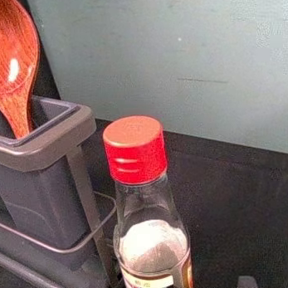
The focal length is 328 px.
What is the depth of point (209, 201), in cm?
36.0
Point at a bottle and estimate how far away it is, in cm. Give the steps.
Pixel: (154, 267)
Opposite edges: (114, 231), (183, 223)
Size in pixels = √((183 − 114)² + (231 − 223)²) = 69 px
Physical size ≈ 4.1 cm
Distance from the camera = focal length × physical size / size in pixels = 328 × 4.1 / 69 = 19.5 cm
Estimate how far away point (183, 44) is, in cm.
74.3
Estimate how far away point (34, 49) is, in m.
0.213
